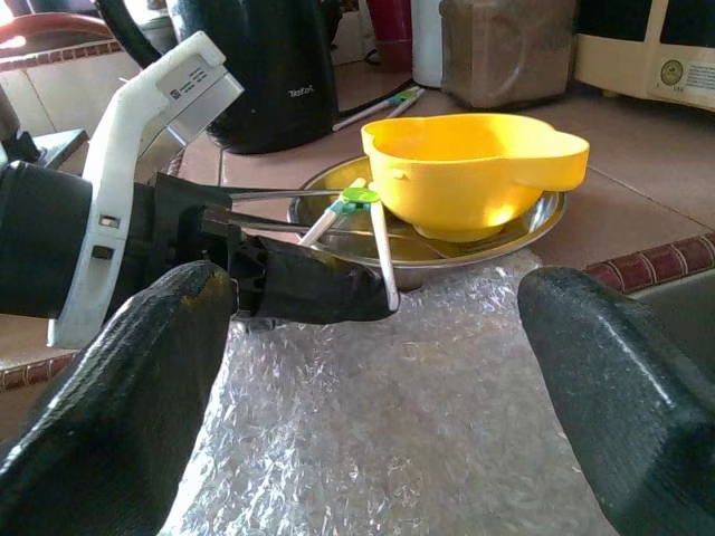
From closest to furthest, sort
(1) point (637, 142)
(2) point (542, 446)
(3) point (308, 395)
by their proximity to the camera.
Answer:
1. (2) point (542, 446)
2. (3) point (308, 395)
3. (1) point (637, 142)

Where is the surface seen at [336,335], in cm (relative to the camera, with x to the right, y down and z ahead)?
(-0.9, 3.2, 19.0)

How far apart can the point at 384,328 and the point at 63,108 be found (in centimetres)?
81.2

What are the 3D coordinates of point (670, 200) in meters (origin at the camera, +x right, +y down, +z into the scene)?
(0.202, -0.040, 0.281)

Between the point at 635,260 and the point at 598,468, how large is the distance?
0.206 metres

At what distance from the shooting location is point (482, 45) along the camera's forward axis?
42.6 centimetres

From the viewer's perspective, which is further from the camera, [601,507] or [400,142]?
[400,142]

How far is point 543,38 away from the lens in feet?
1.388

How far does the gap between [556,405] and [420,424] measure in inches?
2.82

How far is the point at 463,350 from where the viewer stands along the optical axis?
0.168 metres

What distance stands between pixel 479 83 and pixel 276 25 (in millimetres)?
207

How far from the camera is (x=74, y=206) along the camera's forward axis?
135mm

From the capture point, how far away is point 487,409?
147 millimetres

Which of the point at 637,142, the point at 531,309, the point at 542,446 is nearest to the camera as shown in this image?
the point at 531,309

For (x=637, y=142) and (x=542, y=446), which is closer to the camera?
(x=542, y=446)

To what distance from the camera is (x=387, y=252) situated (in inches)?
8.32

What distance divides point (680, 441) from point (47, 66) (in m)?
0.916

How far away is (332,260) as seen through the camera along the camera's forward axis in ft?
0.625

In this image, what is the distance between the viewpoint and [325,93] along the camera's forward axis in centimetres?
46.3

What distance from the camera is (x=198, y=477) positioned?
0.492ft

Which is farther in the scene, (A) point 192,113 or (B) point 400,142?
(B) point 400,142

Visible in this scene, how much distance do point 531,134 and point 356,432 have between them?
8.04 inches

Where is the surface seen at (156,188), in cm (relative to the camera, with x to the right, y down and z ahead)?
(-6.9, -2.6, 15.2)
